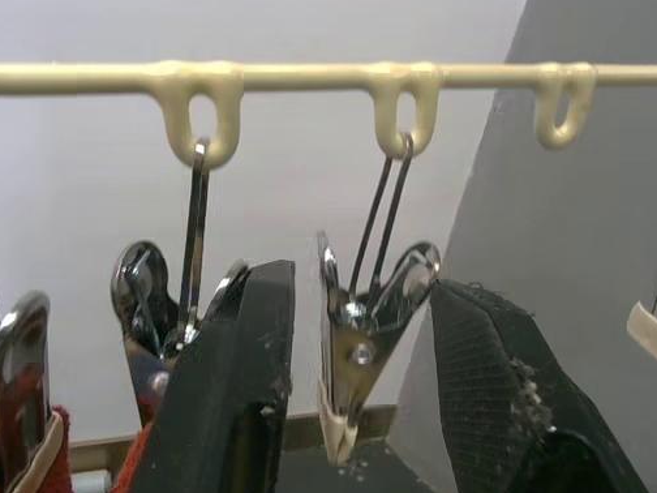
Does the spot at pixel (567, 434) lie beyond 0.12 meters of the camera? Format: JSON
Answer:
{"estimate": false}
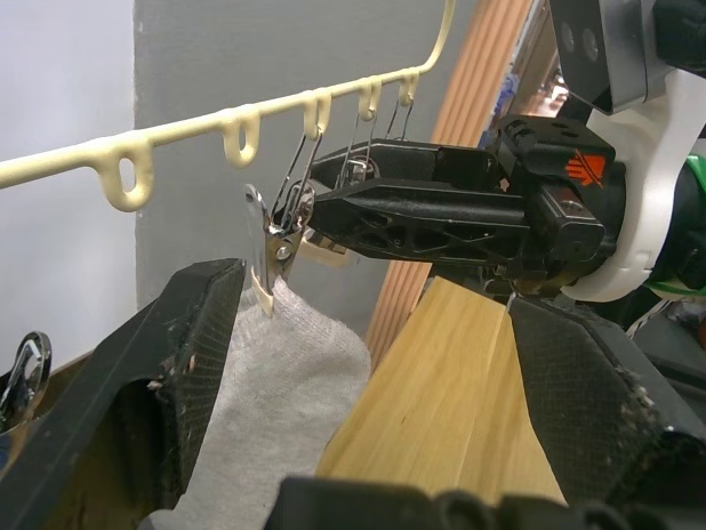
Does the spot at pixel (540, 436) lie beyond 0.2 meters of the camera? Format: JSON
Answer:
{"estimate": false}
